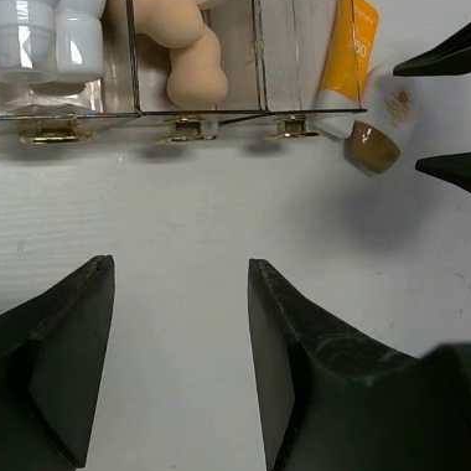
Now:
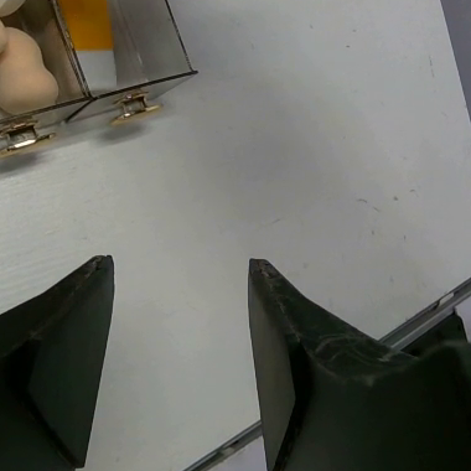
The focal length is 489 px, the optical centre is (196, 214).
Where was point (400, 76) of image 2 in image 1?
out of view
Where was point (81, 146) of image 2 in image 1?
[226, 152]
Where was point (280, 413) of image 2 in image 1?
on the gripper
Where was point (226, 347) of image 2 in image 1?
hidden
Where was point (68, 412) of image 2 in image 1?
on the gripper
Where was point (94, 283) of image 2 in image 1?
on the gripper
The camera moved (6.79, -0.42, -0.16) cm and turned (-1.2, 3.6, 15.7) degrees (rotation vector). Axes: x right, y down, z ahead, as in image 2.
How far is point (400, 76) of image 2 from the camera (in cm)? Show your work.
In image 1: out of view, so can't triangulate
Depth ≈ 54.7 cm
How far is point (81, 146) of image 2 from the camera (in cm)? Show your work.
In image 1: (226, 152)
Lens distortion: small
With the camera's turn undone = (226, 152) rotated by (1.2, -3.6, -15.7) degrees = (176, 140)
Shift in x = 176 − 81 = 95 px
Pixels from centre = 176 − 196 = -20 px
Depth = (focal length × move right − pixels from centre × move ahead) ÷ shift = (489 × 6.79 − (-20) × (-0.16)) ÷ 95 = (3320.31 − 3.2) ÷ 95 = 3317.11 ÷ 95 = 34.9 cm
